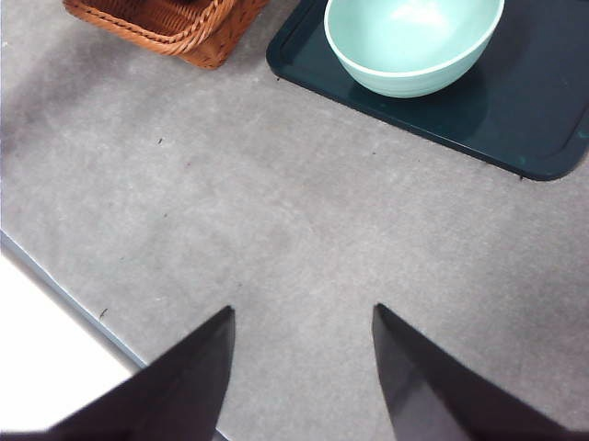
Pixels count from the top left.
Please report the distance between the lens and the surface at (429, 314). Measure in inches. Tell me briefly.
Maybe 10.6 inches.
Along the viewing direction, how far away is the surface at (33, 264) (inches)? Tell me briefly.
Approximately 15.0 inches.
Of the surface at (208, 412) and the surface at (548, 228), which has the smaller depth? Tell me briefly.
Looks like the surface at (208, 412).
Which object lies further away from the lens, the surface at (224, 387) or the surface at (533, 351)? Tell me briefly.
The surface at (533, 351) is the farther one.
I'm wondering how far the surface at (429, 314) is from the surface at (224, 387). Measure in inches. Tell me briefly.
I'd say 7.5 inches.
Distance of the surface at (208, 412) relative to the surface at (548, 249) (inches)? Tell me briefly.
approx 9.6 inches
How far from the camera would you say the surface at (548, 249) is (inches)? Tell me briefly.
It's roughly 10.4 inches from the lens.
